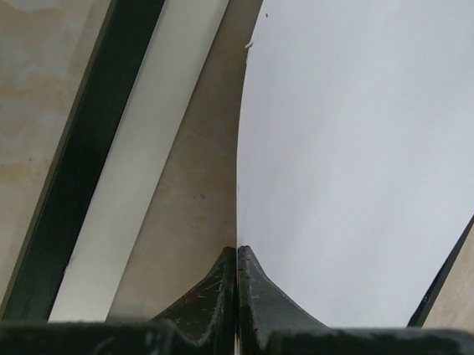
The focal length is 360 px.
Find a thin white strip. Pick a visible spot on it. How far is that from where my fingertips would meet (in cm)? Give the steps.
Where the fingertips would meet: at (237, 253), depth: about 14.9 cm
Thin white strip: at (188, 21), depth: about 15.5 cm
Forward = object depth - fingertip depth = 15.5 - 14.9 = 0.6 cm
Right of the fingertips: about -2.1 cm
Down from the fingertips: about -9.9 cm
Total distance = sqrt(forward^2 + right^2 + down^2) = sqrt(0.6^2 + (-2.1)^2 + (-9.9)^2) = 10.1 cm
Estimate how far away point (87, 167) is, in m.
0.144
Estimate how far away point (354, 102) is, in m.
0.205
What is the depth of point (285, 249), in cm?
21.2
